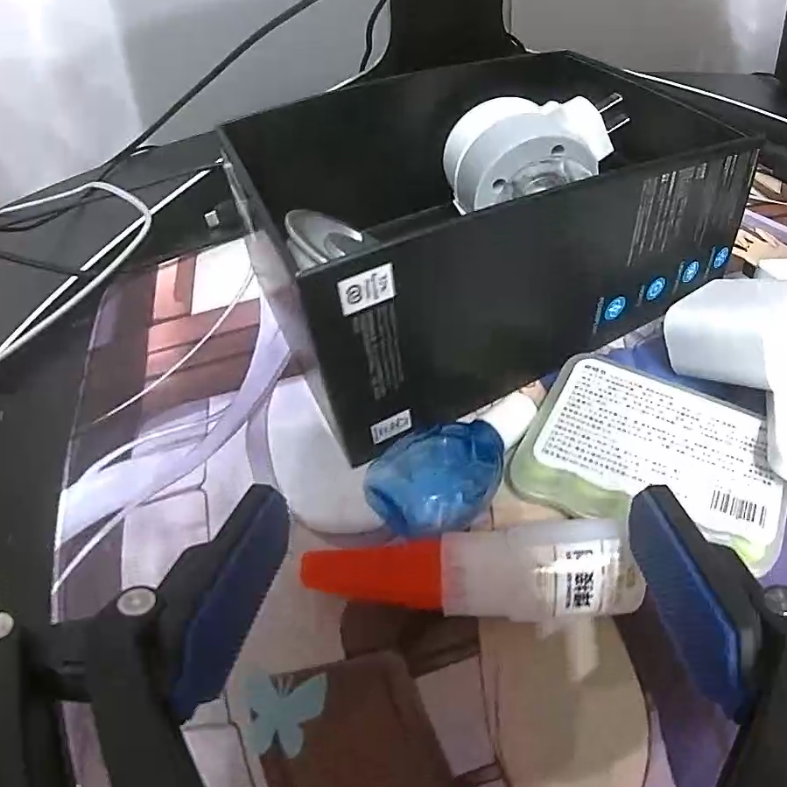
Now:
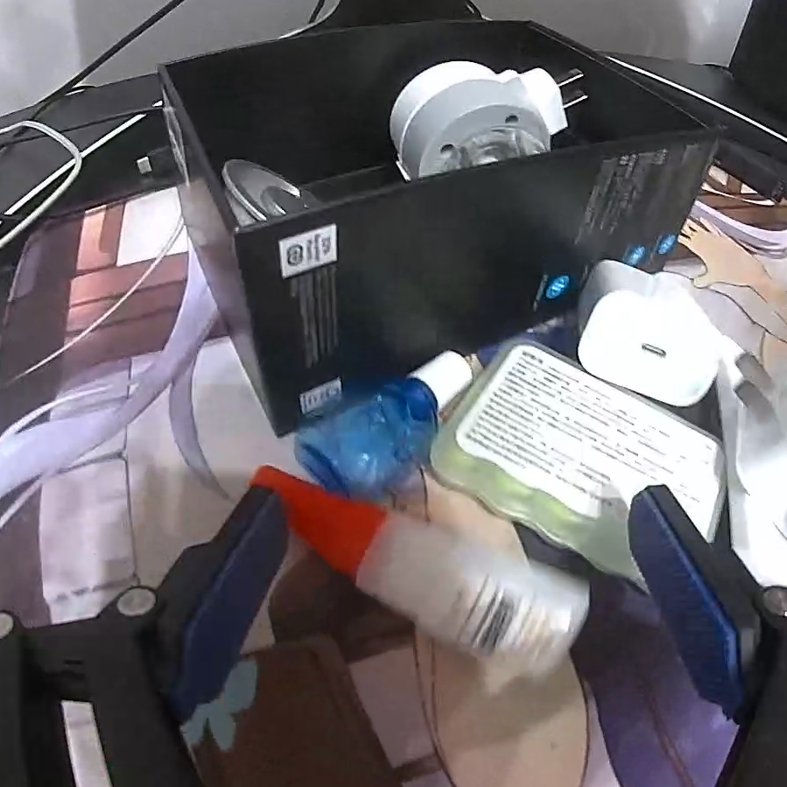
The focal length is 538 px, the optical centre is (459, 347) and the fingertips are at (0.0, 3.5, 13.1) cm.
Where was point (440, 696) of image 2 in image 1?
[503, 707]
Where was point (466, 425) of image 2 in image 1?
[541, 440]
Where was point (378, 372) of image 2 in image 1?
[445, 402]
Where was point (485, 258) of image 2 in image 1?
[540, 286]
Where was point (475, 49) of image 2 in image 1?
[518, 84]
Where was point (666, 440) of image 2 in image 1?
[732, 431]
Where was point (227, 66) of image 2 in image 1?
[281, 121]
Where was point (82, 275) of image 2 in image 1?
[159, 324]
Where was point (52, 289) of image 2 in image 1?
[131, 338]
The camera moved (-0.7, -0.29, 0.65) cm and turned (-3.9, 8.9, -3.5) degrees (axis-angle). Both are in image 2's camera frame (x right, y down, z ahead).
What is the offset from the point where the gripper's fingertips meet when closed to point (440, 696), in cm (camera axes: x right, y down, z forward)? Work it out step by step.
In image 1: (503, 707)
Lens distortion: too large to triangulate
Estimated depth ~ 10.8 cm
Right of the camera ~ -0.4 cm
Down from the camera ~ 8.3 cm
From the fingertips = (right, down, depth) - fingertips = (-0.4, 8.3, 10.8) - (0.0, 3.5, 13.1) = (-0.4, 4.8, -2.3) cm
Would the fingertips close on that exact spot? no
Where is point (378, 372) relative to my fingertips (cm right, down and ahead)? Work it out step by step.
In image 1: (445, 402)
Lens distortion: small
With the camera's turn undone = (445, 402) rotated by (3.9, -8.9, 3.5) degrees = (358, 362)
Disparity in x = 358 - 378 = -20 px
Pixels from centre = 358 - 459 = -101 px
Depth = (focal length * move right - pixels from centre * move ahead) / disparity = (538 * (-0.7) - (-101) * 0.65) / (-20) = (-376.6 - (-65.65)) / (-20) = -310.95 / (-20) = 15.5 cm
Right of the camera = (x - centre x) * depth / focal length = (378 - 459) * 15.5 / 538 = -2.3 cm
Down from the camera = (y - centre y) * depth / focal length = (372 - 347) * 15.5 / 538 = 0.7 cm
From the fingertips = (right, down, depth) - fingertips = (-2.3, 0.7, 15.5) - (0.0, 3.5, 13.1) = (-2.3, -2.8, 2.4) cm
Would the fingertips close on that exact spot? no
